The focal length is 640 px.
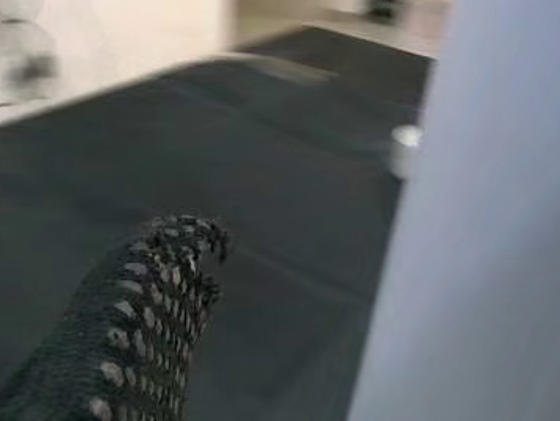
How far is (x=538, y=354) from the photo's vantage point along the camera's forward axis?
0.215 feet

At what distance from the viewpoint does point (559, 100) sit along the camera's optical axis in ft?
0.20

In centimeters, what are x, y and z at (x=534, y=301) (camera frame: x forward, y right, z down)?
(6.5, 2.7, 1.0)

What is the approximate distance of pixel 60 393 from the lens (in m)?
0.06

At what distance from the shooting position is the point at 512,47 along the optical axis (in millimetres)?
65

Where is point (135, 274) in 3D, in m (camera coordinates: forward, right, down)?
(0.078, -0.018, 0.008)

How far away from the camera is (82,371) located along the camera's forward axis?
65 millimetres

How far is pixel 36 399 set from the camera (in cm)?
6.3

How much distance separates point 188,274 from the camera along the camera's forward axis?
8.5cm

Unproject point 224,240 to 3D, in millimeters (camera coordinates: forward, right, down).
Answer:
(97, -8, 5)

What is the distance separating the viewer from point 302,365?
1.135 ft

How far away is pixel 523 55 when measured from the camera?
64 mm
